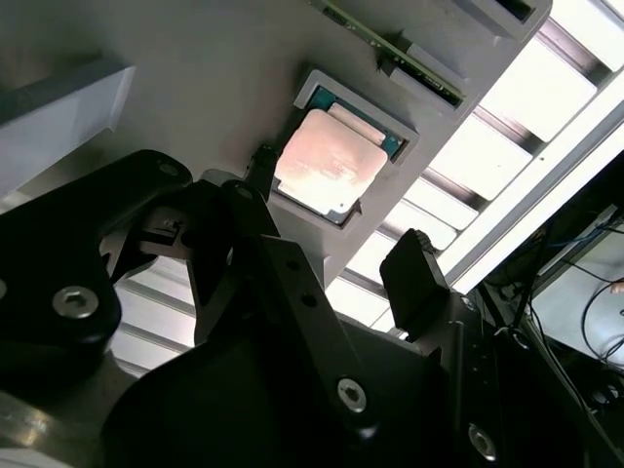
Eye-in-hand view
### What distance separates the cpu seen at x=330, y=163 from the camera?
17.8 centimetres.

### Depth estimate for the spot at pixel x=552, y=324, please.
126.0 centimetres.

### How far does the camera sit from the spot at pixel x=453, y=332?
9.6 centimetres.

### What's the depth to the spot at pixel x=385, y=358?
8.2 centimetres.

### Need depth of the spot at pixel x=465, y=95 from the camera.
15.1 centimetres.

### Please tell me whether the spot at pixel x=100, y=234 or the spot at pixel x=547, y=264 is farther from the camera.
The spot at pixel x=547, y=264.

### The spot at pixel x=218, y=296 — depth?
9.8 centimetres.

